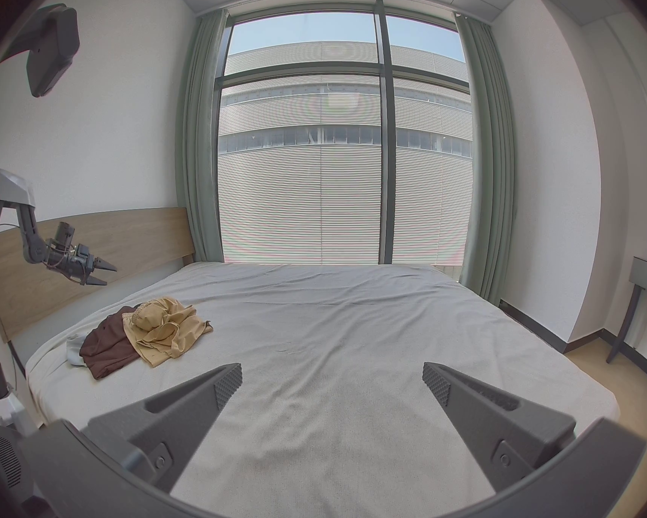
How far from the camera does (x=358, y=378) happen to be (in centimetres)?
41.6

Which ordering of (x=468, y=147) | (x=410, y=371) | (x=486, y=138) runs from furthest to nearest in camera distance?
(x=468, y=147)
(x=486, y=138)
(x=410, y=371)

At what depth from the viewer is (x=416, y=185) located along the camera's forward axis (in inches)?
54.25

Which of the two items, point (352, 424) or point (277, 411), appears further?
point (277, 411)

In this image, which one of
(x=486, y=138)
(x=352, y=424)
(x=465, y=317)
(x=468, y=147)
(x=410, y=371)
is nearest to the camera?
(x=352, y=424)

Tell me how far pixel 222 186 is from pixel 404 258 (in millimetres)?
1641

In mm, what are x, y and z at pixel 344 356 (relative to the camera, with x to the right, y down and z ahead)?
(57, 267, 496)

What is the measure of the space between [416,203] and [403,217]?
0.156 m

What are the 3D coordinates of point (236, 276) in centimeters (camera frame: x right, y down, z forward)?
(-55.5, 10.8, 118.2)

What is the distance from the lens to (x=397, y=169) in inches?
53.58

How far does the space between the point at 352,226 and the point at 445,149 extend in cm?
101.1

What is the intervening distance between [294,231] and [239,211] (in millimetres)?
508

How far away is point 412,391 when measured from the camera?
0.354 meters

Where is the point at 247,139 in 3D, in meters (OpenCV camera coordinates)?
(-0.640, -1.004, 1.442)

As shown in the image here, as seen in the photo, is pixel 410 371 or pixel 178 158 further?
pixel 178 158

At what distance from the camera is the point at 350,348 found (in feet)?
1.746

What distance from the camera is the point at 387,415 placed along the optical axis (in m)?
0.306

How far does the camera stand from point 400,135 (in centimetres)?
130.9

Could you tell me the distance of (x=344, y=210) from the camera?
154.7 cm

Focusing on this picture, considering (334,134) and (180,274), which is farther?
(334,134)

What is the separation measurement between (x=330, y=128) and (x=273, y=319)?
147.7cm

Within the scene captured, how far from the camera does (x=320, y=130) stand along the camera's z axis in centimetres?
141.4

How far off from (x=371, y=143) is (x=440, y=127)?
0.612 metres
